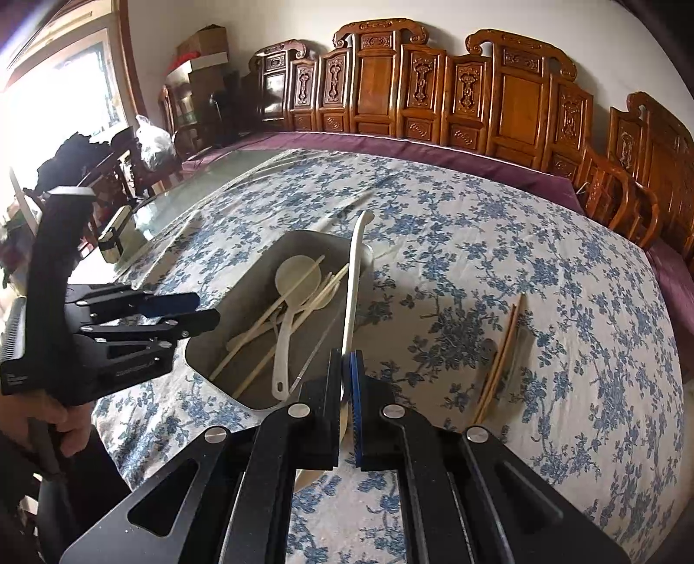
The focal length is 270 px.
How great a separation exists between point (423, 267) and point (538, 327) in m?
0.170

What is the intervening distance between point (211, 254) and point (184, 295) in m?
0.231

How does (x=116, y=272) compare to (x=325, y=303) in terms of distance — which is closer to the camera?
(x=325, y=303)

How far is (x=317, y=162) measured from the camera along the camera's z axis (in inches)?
24.63

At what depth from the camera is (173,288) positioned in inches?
14.03

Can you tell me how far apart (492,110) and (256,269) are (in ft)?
3.896

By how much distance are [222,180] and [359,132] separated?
2.906 ft

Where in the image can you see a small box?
(115, 234)

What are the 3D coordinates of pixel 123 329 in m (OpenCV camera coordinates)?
(-0.133, 0.022, 0.118)

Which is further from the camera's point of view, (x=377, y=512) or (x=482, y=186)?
(x=482, y=186)

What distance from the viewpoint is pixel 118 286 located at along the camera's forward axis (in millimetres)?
163

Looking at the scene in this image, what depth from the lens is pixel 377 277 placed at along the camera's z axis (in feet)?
1.095

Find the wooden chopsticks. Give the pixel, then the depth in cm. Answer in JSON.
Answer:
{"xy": [499, 356], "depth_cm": 23.8}

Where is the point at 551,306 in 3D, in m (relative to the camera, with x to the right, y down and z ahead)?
(0.270, 0.017, 0.274)

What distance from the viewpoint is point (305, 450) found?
0.068 meters

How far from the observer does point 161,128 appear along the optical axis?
129.1 centimetres

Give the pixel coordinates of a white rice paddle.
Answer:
(354, 282)

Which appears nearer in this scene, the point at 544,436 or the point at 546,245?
the point at 544,436

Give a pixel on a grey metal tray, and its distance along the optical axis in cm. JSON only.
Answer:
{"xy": [230, 295], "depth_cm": 26.3}

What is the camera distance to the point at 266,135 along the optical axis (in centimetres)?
139.5

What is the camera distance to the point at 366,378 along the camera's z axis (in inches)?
3.87
